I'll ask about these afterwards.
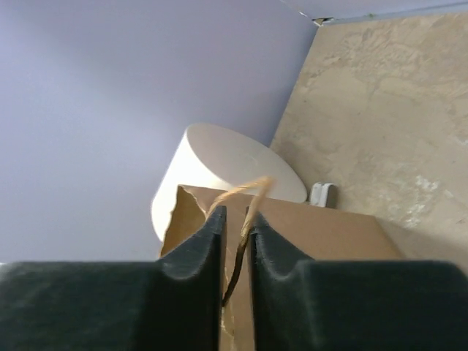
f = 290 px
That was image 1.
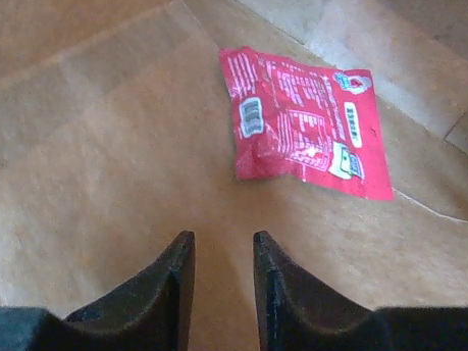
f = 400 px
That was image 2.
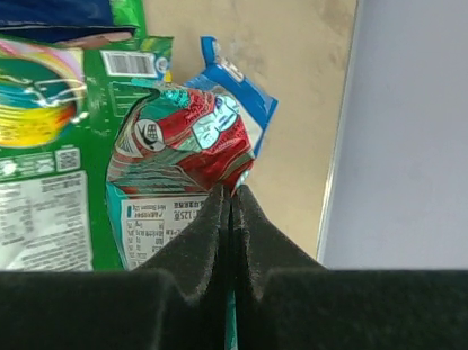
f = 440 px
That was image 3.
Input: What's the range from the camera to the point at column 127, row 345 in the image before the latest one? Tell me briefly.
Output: Roughly 2.0 inches from the viewpoint.
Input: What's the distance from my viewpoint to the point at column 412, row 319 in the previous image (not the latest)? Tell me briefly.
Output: Approximately 1.3 inches.
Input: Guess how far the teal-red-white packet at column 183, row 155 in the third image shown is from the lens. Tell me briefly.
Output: Maybe 5.8 inches.
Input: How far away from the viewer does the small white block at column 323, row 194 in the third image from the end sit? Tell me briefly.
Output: It's about 19.2 inches away.
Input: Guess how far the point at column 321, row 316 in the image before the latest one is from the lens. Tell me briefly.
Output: It's about 2.8 inches away.
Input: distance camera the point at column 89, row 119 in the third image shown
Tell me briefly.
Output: Roughly 9.8 inches from the viewpoint.
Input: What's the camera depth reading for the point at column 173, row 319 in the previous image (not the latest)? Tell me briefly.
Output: I'd say 3.4 inches.
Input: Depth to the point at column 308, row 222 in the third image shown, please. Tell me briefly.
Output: Close to 18.4 inches.
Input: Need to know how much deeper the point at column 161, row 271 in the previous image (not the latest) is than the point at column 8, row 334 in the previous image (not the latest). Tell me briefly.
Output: 2.7 inches, approximately.
